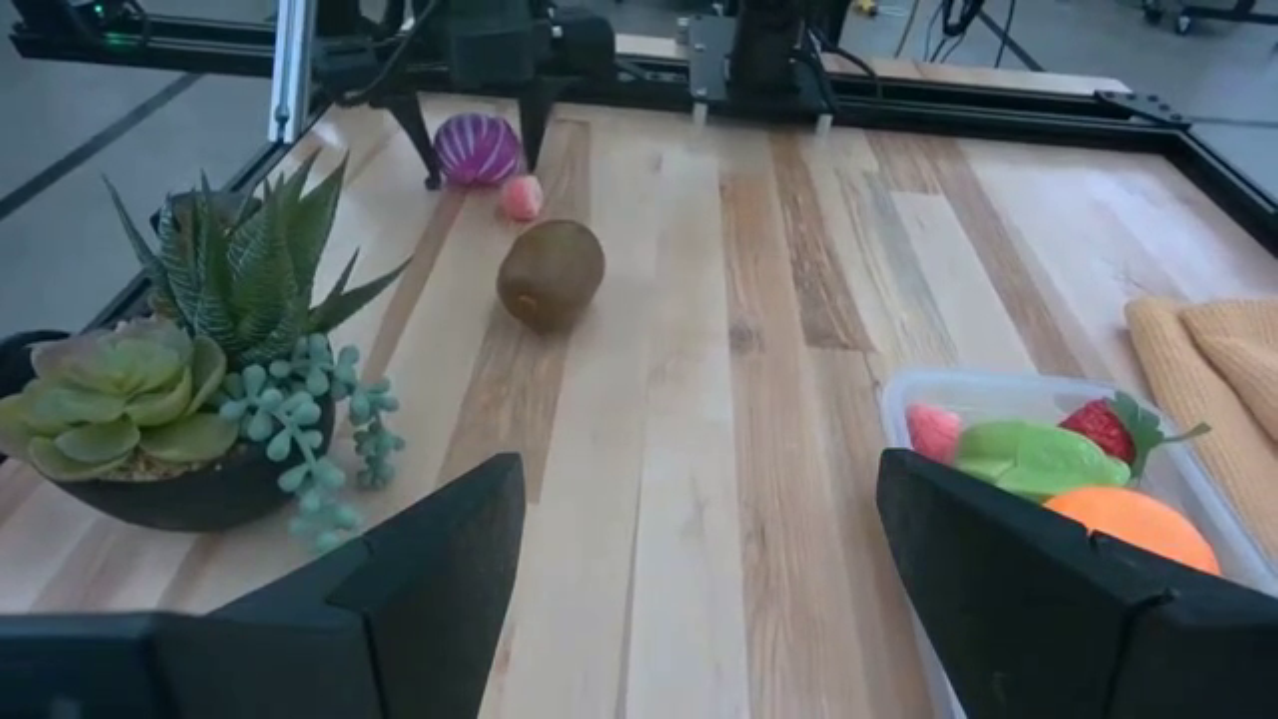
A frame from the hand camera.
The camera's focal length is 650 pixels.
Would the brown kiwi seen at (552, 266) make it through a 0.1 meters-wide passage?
yep
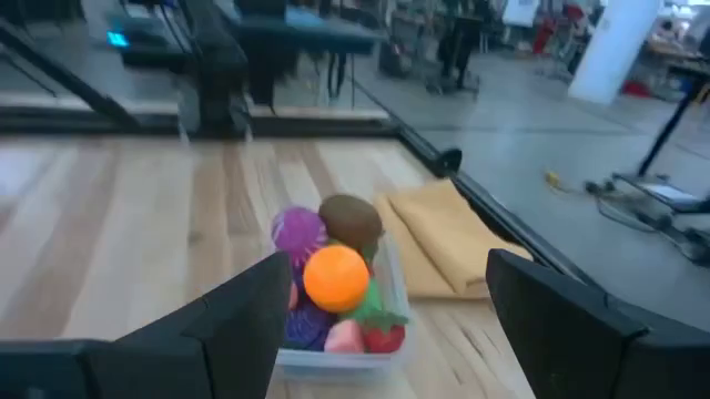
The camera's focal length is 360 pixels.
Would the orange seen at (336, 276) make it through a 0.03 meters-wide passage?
nope
